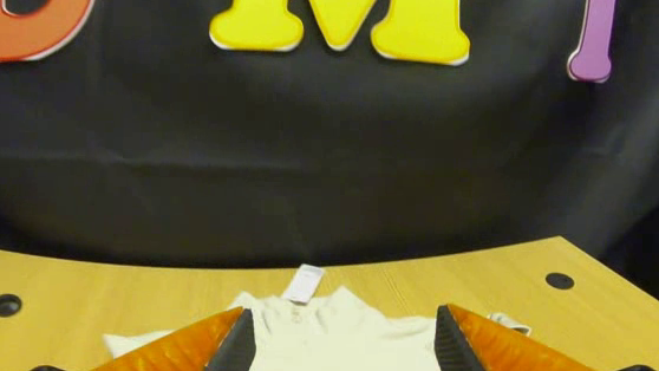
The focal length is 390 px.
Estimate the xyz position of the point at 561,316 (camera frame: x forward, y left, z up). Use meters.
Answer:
(0.413, -0.307, -0.209)

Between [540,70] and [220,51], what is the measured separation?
455 millimetres

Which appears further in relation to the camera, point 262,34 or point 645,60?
point 645,60

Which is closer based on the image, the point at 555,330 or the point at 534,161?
the point at 555,330

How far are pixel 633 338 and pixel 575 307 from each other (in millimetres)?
109

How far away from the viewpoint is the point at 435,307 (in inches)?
17.66

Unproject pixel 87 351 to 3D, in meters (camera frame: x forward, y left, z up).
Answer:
(0.303, 0.257, -0.204)

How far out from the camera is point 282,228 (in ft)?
1.690

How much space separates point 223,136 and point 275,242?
0.184m

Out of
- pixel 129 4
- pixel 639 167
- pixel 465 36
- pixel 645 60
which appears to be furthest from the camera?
pixel 639 167

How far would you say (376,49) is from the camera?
1.419ft

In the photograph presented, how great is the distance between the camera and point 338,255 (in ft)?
1.816

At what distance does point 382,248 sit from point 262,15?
1.332 feet

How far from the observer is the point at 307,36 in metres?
0.415

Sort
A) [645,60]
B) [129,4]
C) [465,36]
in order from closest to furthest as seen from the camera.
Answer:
[129,4]
[465,36]
[645,60]

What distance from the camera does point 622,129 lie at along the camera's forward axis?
57.4 centimetres

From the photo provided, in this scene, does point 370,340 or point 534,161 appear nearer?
point 370,340

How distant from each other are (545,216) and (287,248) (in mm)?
466

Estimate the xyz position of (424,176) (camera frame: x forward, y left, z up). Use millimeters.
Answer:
(522, -134, 13)

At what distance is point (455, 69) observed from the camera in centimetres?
46.3

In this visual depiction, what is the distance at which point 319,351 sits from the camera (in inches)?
13.92

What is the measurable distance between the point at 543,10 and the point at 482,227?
0.408 meters

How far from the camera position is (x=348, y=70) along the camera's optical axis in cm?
44.0
